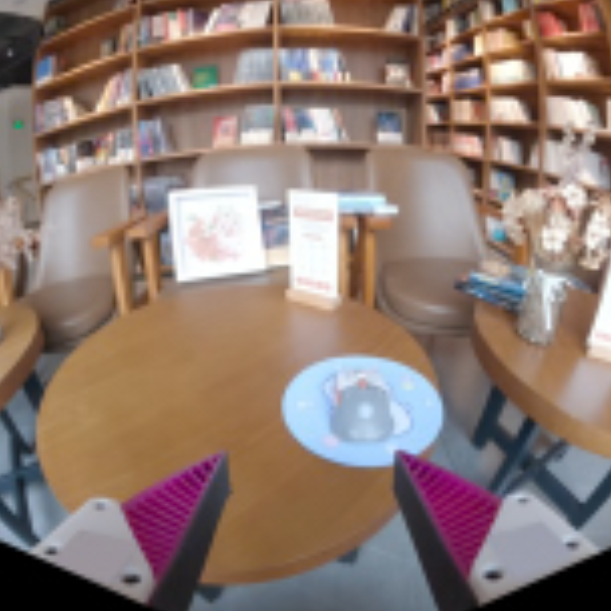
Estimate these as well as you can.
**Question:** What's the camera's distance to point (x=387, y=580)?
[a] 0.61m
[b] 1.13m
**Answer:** [a]

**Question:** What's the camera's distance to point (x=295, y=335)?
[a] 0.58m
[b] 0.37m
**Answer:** [a]

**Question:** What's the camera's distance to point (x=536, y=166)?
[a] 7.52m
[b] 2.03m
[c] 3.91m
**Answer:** [b]

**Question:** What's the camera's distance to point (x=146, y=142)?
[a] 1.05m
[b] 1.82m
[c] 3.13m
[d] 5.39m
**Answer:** [b]

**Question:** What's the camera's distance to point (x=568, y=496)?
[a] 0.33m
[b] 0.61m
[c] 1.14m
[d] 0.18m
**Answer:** [b]

